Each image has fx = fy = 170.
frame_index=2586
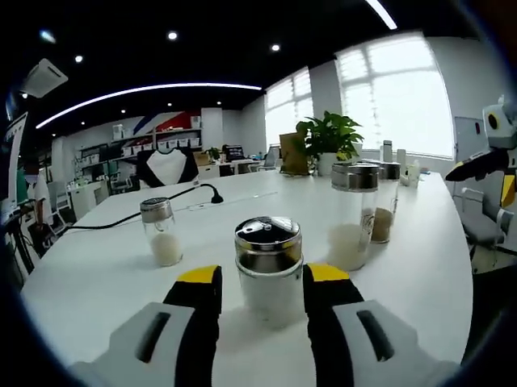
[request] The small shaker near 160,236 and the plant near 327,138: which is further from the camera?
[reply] plant
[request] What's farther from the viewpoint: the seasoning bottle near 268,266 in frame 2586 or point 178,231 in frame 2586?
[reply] point 178,231 in frame 2586
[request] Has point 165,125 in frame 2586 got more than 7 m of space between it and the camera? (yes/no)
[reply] No
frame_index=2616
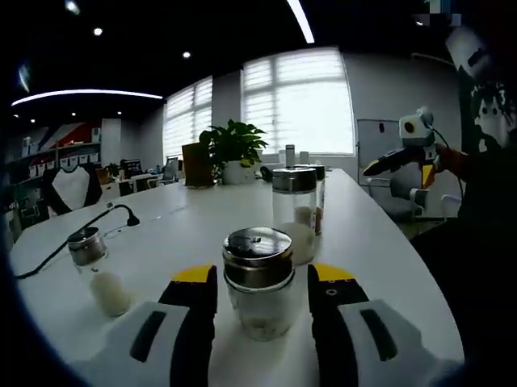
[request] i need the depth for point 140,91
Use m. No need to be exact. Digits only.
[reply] 2.47
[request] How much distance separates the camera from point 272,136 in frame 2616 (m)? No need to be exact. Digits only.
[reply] 2.50
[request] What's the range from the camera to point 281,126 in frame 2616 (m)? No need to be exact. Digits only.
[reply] 2.41
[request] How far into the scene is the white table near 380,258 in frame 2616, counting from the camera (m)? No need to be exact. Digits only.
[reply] 0.19
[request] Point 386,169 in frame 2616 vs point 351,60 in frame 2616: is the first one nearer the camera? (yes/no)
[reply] Yes
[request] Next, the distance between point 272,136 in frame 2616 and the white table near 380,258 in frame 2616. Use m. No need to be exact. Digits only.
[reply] 2.50
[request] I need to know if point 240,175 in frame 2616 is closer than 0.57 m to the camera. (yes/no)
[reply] No
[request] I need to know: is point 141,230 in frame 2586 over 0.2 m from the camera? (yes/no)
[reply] Yes
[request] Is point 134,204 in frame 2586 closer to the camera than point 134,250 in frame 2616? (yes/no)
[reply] No
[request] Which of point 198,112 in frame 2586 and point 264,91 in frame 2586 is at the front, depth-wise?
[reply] point 264,91 in frame 2586
